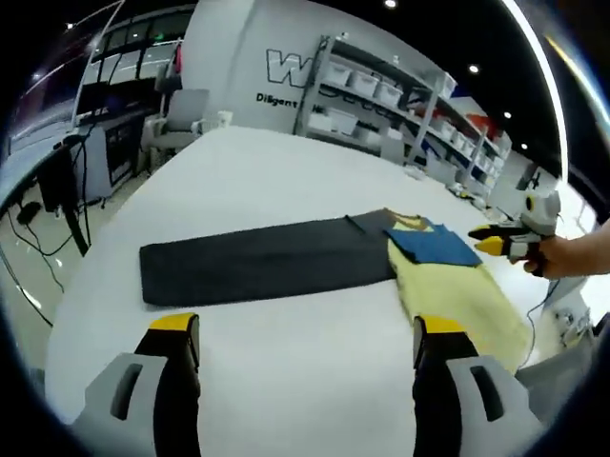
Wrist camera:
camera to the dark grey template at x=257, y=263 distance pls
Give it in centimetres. Looks like 22.1 centimetres.
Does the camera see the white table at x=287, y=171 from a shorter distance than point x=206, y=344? No
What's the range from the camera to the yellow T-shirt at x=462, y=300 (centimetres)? Around 25.0 centimetres.
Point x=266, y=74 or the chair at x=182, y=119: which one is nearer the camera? That would be the chair at x=182, y=119.
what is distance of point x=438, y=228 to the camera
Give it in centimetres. Maybe 46.7 centimetres.
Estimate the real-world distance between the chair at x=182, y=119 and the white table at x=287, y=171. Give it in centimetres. roughly 193.9 centimetres
